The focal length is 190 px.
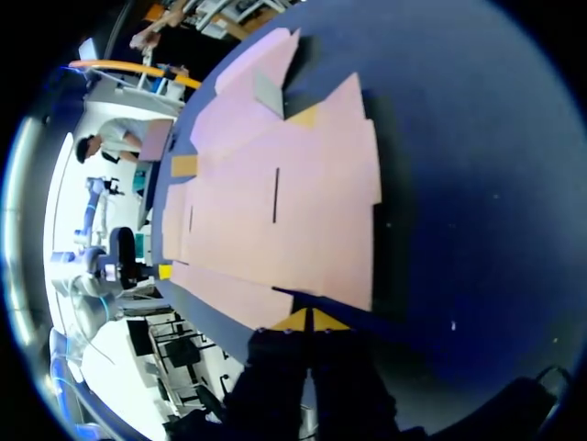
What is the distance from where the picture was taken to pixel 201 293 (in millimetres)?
206

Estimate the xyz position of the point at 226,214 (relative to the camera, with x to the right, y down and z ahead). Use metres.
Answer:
(-0.084, -0.022, 0.188)

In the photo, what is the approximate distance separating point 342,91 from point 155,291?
212.5 centimetres

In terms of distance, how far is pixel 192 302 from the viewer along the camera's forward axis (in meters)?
0.254

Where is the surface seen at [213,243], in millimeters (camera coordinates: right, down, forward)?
(-107, 9, 202)

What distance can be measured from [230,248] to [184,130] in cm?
46.3

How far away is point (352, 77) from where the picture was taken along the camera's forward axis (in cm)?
8.8

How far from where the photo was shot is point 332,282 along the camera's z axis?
0.108 m

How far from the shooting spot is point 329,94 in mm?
119

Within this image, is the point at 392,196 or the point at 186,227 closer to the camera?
the point at 392,196

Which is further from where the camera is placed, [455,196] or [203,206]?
[203,206]

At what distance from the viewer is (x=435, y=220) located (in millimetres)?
79

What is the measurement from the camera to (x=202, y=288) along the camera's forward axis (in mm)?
208

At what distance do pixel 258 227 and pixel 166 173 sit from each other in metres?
0.553

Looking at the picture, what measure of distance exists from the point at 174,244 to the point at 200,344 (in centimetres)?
271.8

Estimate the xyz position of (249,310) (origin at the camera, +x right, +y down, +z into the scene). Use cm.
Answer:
(-4.9, 6.2, 14.8)

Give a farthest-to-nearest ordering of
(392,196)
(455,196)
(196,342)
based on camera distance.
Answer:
1. (196,342)
2. (392,196)
3. (455,196)

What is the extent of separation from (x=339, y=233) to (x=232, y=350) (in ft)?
0.607

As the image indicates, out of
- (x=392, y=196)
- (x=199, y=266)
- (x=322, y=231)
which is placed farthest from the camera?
(x=199, y=266)

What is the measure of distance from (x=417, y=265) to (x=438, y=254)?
0.012 metres

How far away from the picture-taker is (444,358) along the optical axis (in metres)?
0.067

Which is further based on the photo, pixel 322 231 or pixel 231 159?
pixel 231 159

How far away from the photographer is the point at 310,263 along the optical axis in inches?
4.72
